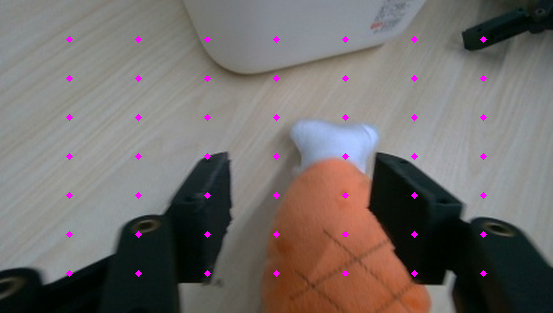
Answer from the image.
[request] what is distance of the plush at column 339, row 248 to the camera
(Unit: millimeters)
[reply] 122 millimeters.
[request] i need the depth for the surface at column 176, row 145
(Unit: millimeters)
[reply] 182 millimeters.
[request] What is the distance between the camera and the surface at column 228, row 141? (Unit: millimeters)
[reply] 187 millimeters.
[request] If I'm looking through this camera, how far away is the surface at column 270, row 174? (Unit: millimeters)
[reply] 182 millimeters.
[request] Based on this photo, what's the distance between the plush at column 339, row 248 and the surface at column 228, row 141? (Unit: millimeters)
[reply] 101 millimeters.
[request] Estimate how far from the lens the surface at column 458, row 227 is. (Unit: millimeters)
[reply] 70 millimeters.
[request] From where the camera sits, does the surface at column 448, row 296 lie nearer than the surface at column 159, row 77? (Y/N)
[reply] Y.
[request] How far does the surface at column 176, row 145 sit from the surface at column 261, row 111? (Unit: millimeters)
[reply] 61 millimeters.
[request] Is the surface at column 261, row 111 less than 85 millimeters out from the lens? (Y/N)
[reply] N.
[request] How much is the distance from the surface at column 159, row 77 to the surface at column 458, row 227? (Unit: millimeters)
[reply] 196 millimeters.
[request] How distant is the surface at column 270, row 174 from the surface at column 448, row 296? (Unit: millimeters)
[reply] 129 millimeters.
